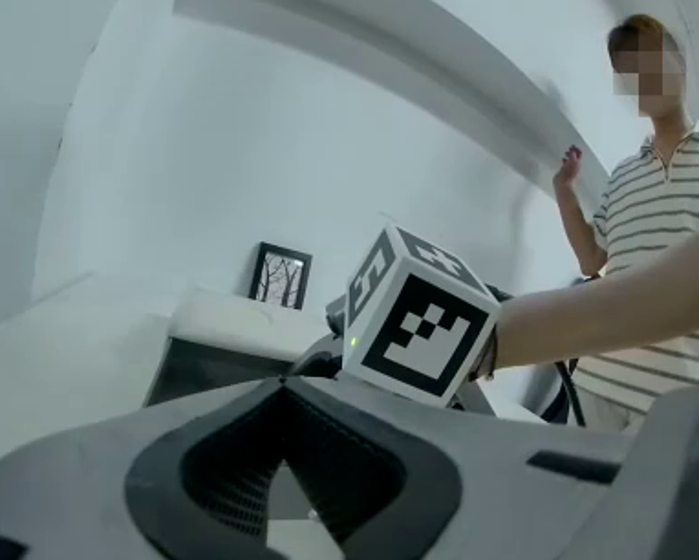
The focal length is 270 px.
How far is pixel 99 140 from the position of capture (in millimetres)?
278

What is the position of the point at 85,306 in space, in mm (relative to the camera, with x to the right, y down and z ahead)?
(-366, 51, 279)

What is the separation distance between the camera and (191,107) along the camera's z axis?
1.306 feet

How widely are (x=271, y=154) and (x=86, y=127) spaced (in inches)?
13.10

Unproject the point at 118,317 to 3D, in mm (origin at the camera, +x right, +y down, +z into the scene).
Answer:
(-320, 64, 304)

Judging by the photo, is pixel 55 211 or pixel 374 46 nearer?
pixel 55 211

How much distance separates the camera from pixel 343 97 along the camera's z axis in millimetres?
527

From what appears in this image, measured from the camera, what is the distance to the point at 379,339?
13.9 centimetres

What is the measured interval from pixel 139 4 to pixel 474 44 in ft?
2.27

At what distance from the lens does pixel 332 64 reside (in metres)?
0.50

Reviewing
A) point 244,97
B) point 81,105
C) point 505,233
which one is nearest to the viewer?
point 81,105

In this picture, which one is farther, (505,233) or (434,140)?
(505,233)

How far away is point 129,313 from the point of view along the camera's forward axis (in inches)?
12.82

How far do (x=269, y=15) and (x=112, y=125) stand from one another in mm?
405

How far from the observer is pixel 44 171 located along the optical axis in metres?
0.19

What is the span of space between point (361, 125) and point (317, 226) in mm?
247

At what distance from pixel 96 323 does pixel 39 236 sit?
13.7 centimetres

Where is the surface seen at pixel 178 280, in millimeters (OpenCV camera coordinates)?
(-327, 9, 466)

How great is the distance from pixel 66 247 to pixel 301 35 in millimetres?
616

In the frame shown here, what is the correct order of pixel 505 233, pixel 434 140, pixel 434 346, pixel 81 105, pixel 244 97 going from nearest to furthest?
pixel 434 346, pixel 81 105, pixel 244 97, pixel 434 140, pixel 505 233

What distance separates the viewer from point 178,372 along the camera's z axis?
0.756 ft

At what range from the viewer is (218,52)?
39.1 centimetres

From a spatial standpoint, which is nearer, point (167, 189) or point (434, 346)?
point (434, 346)
